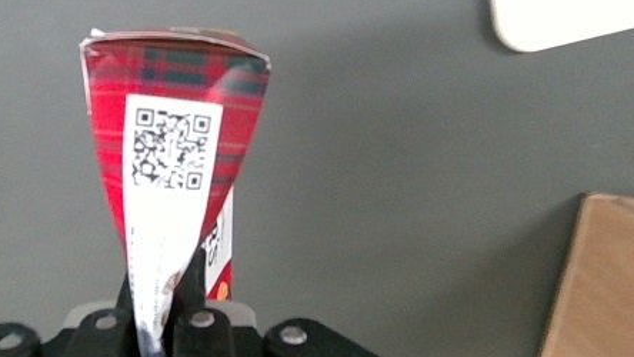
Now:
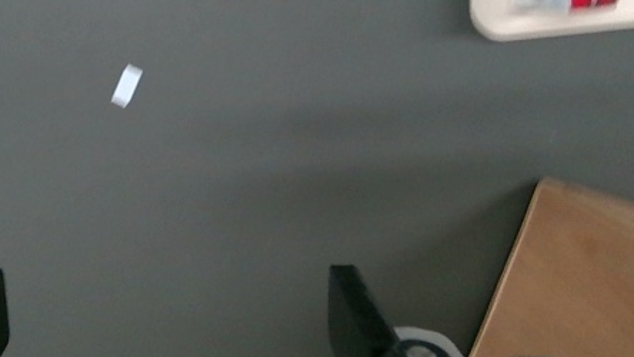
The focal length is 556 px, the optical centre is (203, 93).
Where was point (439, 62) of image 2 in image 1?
[466, 84]
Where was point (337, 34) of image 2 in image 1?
[354, 70]
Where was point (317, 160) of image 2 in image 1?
[348, 204]
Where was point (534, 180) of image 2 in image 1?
[580, 198]
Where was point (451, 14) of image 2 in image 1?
[474, 33]
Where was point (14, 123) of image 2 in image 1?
[18, 208]
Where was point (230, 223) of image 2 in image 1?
[263, 281]
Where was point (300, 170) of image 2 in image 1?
[331, 217]
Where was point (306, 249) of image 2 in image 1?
[347, 296]
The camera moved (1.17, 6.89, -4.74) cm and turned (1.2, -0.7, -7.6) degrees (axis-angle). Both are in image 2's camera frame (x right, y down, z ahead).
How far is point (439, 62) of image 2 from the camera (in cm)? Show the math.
Match in image 1: (466, 84)
Lens distortion: small
With the camera's turn undone = (466, 84) rotated by (-1.2, 0.7, 7.6) degrees = (473, 131)
Disparity in y = 131 − 62 = 69 px
Pixels from centre = 131 − 93 = 38 px
Depth = (focal length × move down − pixels from centre × move ahead) / disparity = (556 × 6.89 − 38 × (-4.74)) / 69 = (3830.84 − (-180.12)) / 69 = 4010.96 / 69 = 58.1 cm
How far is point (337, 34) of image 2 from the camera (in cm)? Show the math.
Match in image 1: (354, 70)
Lens distortion: small
With the camera's turn undone = (354, 70) rotated by (-1.2, 0.7, 7.6) degrees = (362, 102)
Disparity in y = 102 − 34 = 68 px
Pixels from centre = 102 − 93 = 9 px
Depth = (focal length × move down − pixels from centre × move ahead) / disparity = (556 × 6.89 − 9 × (-4.74)) / 68 = (3830.84 − (-42.66)) / 68 = 3873.5 / 68 = 57.0 cm
